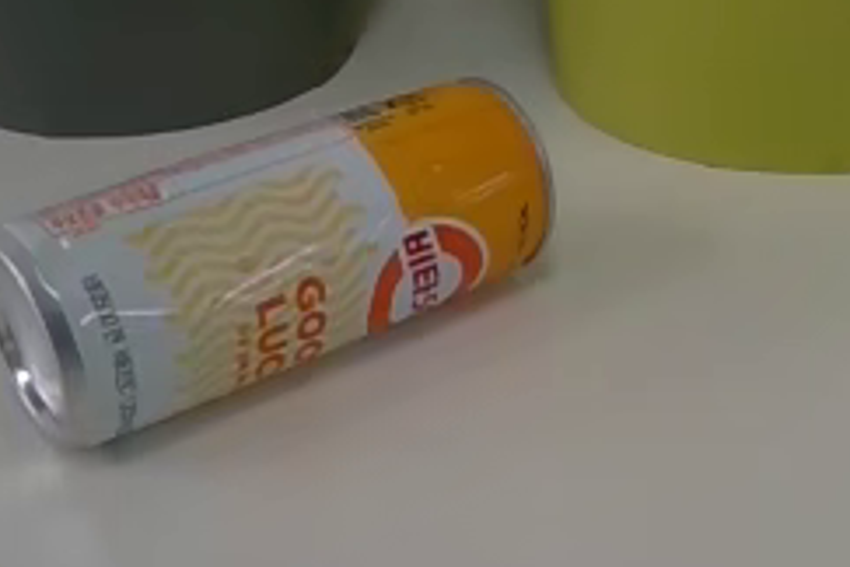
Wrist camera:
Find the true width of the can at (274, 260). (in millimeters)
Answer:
54 mm
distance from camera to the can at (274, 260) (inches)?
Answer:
12.1 in
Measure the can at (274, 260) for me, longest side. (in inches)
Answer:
5.5 in
